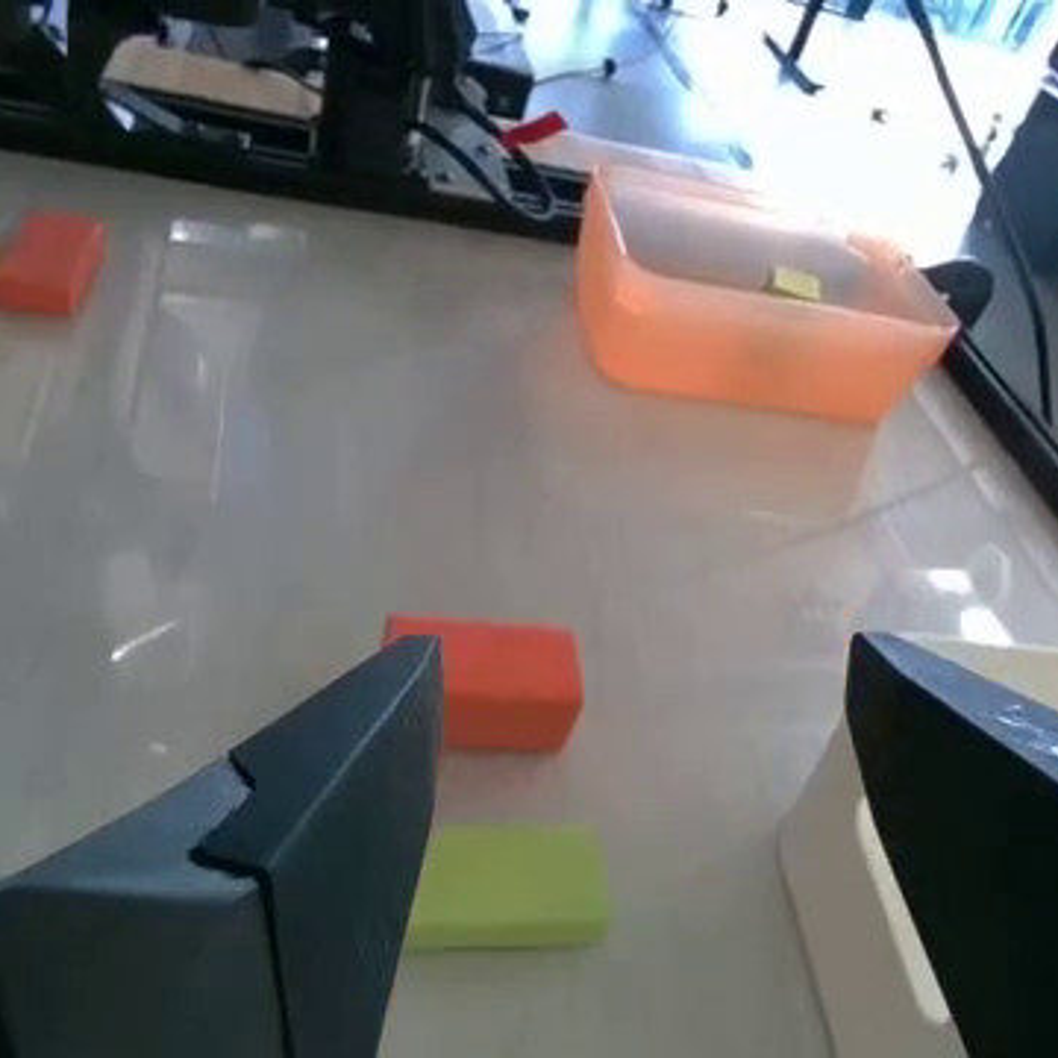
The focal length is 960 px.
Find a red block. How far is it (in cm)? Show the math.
Pixel: (509, 662)
Edge pixels: (478, 746), (484, 623)
Apparent size = √((484 − 478)² + (746 − 623)²) = 123 px
Physical size ≈ 3.8 cm
Depth = focal length × physical size / apparent size = 960 × 3.8 / 123 = 29.7 cm
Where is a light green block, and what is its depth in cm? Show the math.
Pixel: (509, 894)
Edge pixels: (508, 827), (508, 947)
Apparent size = 947 − 827 = 120 px
Physical size ≈ 3.1 cm
Depth = focal length × physical size / apparent size = 960 × 3.1 / 120 = 24.8 cm
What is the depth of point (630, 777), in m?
0.31
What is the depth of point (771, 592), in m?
0.40
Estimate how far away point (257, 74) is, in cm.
60.1
